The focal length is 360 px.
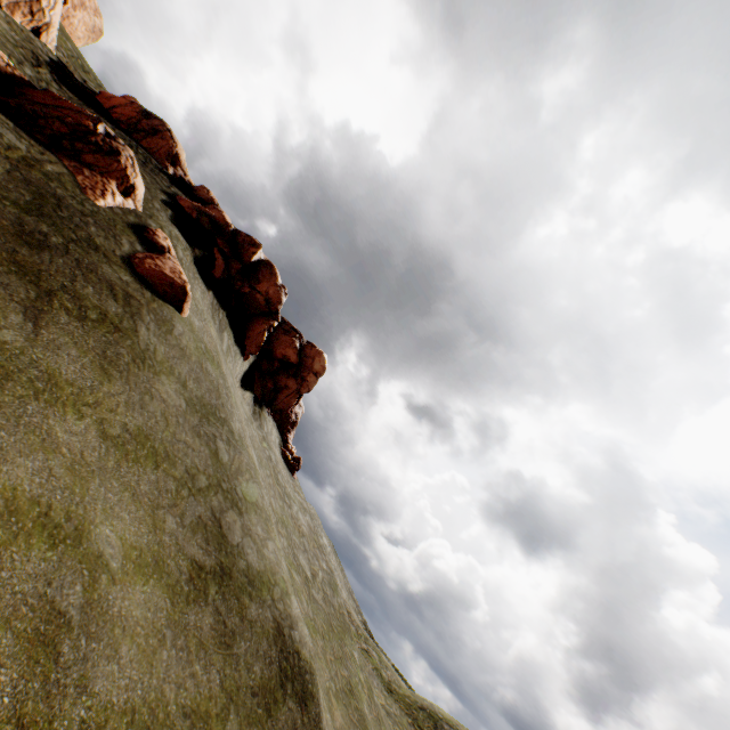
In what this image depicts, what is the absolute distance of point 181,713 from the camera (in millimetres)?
8453

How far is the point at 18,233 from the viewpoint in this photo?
10367mm

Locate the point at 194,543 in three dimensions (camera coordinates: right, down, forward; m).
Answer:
(-5.49, 5.75, 11.75)

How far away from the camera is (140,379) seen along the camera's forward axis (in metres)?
12.1

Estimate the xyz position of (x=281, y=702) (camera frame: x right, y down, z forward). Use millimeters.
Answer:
(-2697, 10843, 11742)

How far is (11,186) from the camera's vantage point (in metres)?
11.4

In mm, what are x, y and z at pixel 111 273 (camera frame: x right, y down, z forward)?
(-8990, -3253, 12930)

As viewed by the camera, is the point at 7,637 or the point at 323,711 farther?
the point at 323,711

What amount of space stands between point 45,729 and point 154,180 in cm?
2579

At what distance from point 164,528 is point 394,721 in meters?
33.9

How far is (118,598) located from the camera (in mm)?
8047

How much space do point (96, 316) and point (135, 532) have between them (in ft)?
21.4

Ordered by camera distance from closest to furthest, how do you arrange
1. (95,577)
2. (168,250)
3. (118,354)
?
(95,577) < (118,354) < (168,250)

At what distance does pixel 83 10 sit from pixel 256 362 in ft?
175

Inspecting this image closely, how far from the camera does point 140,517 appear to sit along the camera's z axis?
9977mm

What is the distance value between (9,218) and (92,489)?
8.25m

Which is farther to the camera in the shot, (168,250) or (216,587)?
(168,250)

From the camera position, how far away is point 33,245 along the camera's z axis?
10.5m

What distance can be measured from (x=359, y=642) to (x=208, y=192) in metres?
46.5

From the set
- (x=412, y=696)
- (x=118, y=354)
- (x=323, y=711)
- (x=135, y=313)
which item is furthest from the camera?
(x=412, y=696)

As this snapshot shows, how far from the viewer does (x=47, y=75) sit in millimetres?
20781

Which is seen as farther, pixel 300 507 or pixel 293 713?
pixel 300 507

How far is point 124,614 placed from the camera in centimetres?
807
